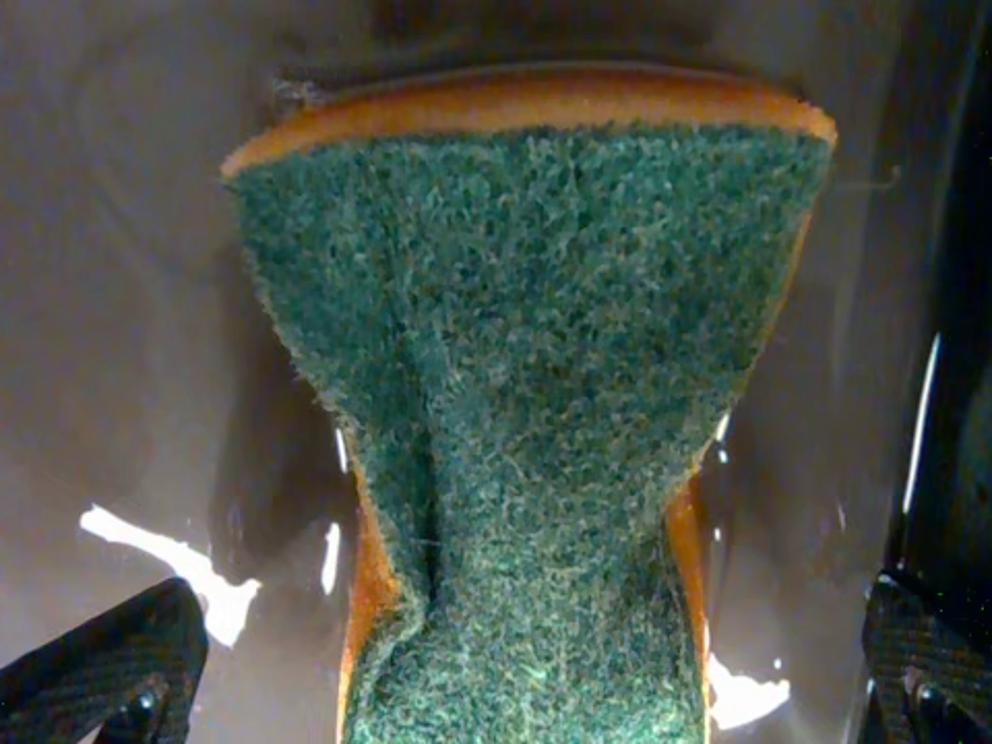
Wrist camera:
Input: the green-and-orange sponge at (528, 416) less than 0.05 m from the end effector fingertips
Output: yes
